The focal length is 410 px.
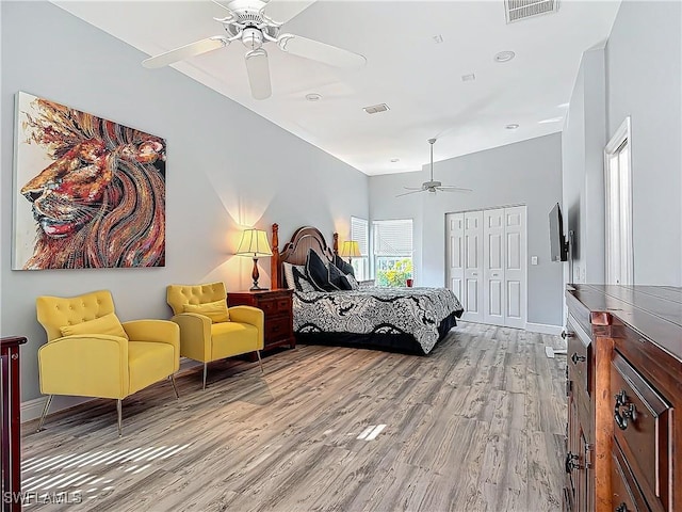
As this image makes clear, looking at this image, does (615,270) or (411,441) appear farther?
(615,270)

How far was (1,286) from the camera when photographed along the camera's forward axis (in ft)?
8.95

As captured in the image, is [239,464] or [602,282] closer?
[239,464]

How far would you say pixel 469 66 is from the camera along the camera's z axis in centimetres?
393

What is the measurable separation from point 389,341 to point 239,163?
2796 mm

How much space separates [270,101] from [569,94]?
3441 mm

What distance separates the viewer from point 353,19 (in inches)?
124

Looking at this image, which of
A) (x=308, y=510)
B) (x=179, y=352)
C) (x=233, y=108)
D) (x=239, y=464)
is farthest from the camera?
(x=233, y=108)

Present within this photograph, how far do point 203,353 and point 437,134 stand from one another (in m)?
4.55

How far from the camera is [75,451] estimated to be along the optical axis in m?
2.40

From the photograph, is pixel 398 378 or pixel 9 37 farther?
pixel 398 378

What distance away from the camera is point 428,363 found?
443 cm

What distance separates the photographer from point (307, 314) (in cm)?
539

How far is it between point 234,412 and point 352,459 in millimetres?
1110

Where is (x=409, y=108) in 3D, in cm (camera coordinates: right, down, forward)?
(85, -182, 505)

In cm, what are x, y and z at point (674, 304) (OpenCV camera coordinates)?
(91, 13, 112)

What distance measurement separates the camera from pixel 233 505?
188 cm

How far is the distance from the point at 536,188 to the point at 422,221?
223cm

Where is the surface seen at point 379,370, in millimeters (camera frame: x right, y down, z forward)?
(395, 1162, 4164)

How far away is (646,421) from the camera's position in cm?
66

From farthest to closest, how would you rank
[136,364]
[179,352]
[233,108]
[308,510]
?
1. [233,108]
2. [179,352]
3. [136,364]
4. [308,510]

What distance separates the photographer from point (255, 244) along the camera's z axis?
4.74 m

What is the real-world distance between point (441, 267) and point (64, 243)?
6041 mm
